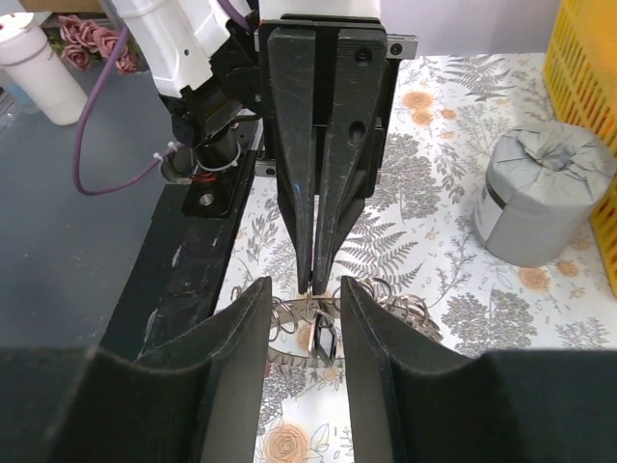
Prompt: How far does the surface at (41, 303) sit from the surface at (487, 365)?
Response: about 57.1 cm

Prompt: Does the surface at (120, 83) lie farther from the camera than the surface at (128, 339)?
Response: yep

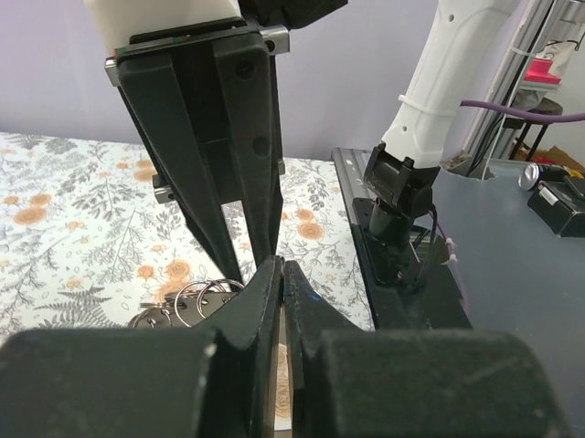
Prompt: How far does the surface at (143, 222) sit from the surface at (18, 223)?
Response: about 16.6 cm

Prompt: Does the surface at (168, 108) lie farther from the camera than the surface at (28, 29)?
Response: nope

